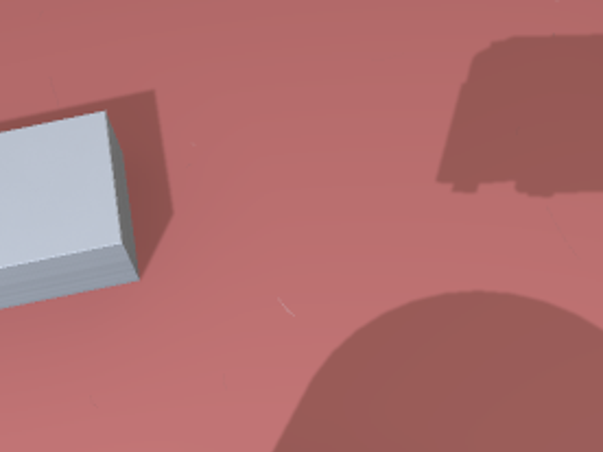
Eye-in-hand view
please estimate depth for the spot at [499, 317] 31.7 cm.
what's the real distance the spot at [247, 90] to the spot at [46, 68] Just about 6.6 cm.
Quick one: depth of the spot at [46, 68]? Depth: 36.8 cm.
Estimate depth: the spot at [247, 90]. Approximately 35.8 cm.
